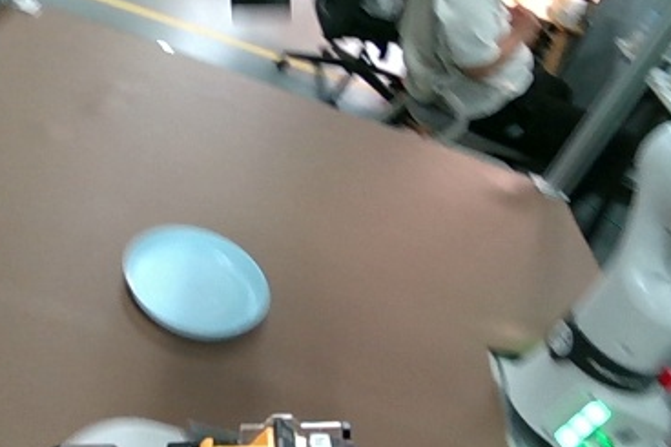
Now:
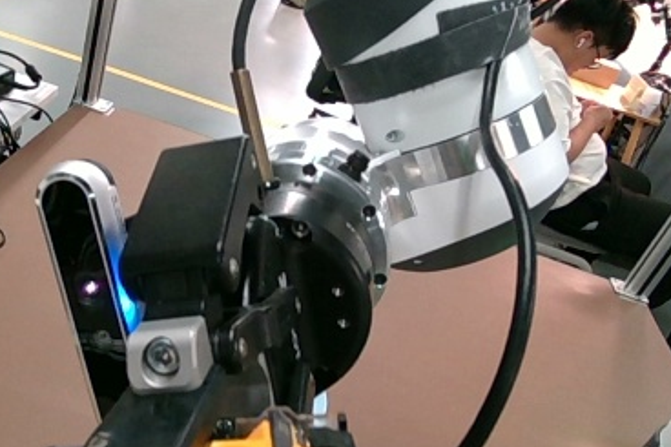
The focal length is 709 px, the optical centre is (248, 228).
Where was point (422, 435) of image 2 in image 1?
[359, 323]
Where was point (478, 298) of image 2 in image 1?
[409, 198]
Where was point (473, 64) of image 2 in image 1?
moved
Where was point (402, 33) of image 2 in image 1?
moved
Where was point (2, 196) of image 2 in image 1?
out of view
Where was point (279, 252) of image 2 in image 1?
moved
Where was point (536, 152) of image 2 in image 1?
moved
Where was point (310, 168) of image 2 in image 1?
moved
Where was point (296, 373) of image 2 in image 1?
moved
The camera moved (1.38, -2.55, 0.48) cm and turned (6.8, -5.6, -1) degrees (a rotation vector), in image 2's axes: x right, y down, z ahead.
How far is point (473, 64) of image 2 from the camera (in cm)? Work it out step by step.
In image 1: it moved, so can't triangulate
Depth by eye ~ 32.1 cm
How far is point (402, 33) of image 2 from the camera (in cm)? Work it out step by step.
In image 1: it moved, so can't triangulate
Depth by eye ~ 32.3 cm
